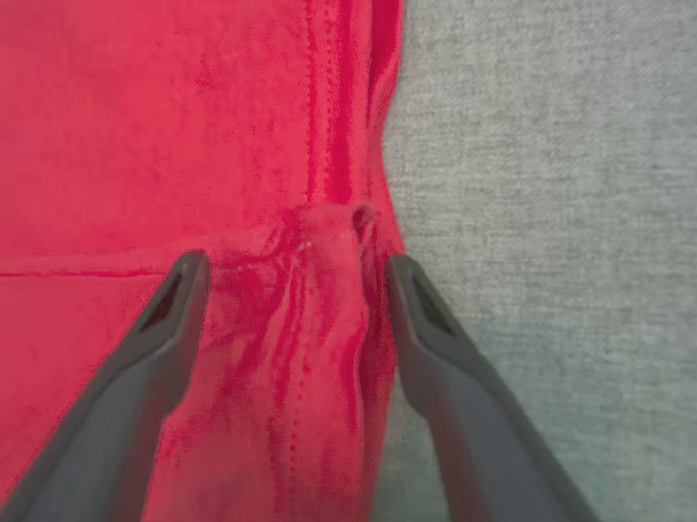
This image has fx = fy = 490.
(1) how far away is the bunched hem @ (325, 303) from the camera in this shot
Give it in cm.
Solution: 10.3 centimeters.
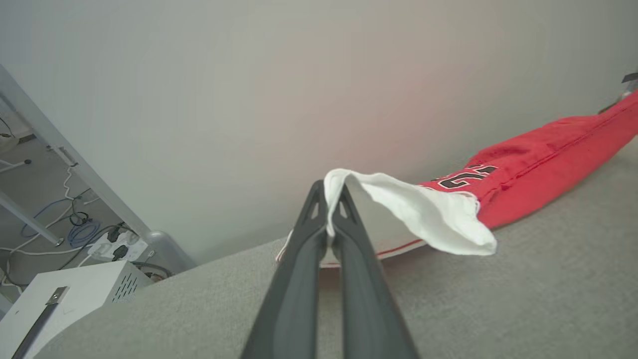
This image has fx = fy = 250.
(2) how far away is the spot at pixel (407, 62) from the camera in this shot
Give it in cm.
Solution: 37.4 centimeters.
